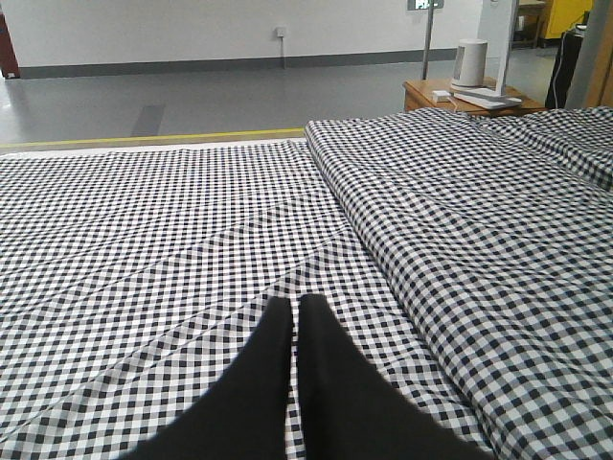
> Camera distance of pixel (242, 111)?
Maybe 351.3 centimeters.
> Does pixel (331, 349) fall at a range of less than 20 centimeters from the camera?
Yes
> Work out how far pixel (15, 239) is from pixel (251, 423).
Best guess: 111.8 centimeters.
